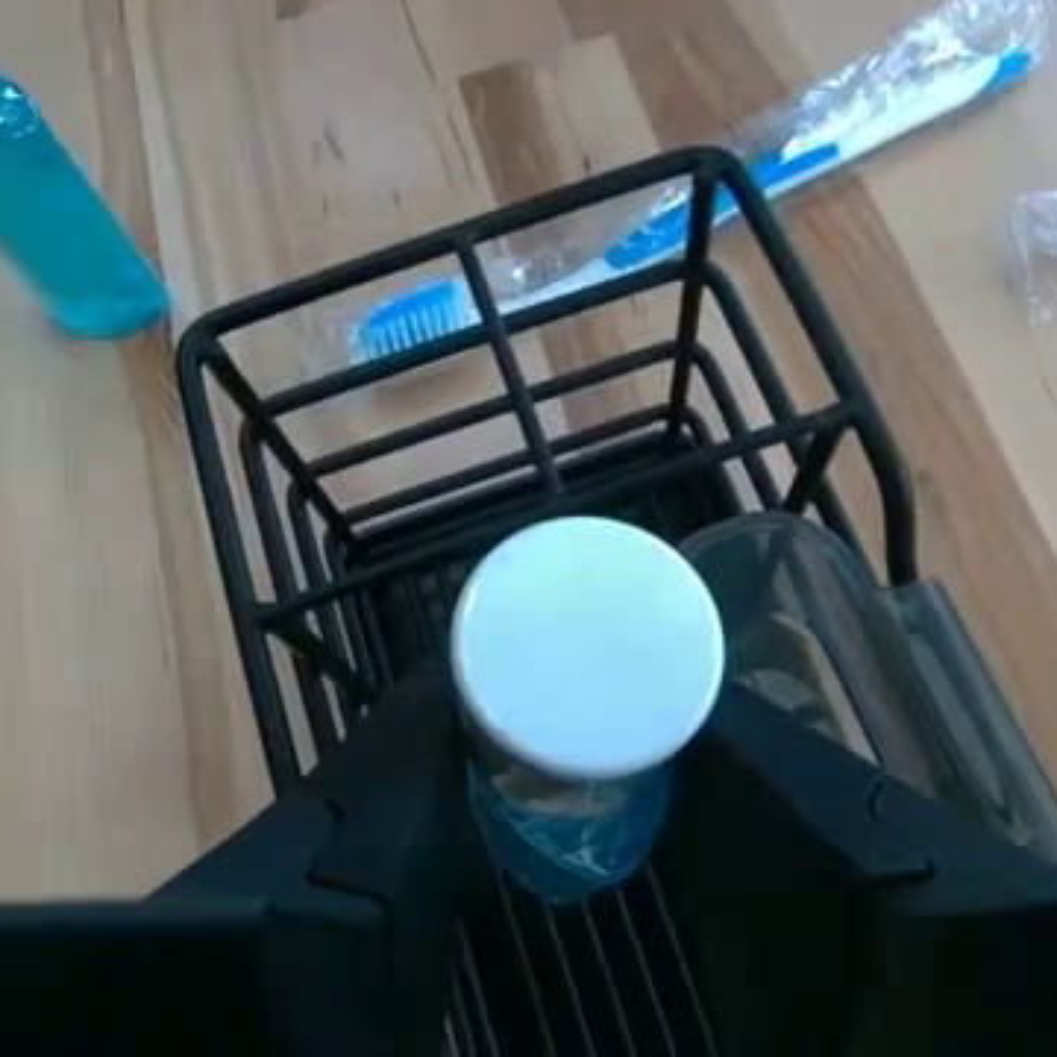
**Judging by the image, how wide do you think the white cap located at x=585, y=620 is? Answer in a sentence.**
The white cap located at x=585, y=620 is roughly 2.2 centimetres across.

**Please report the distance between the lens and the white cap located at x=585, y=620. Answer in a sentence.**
From the lens, the white cap located at x=585, y=620 is about 7.8 centimetres away.

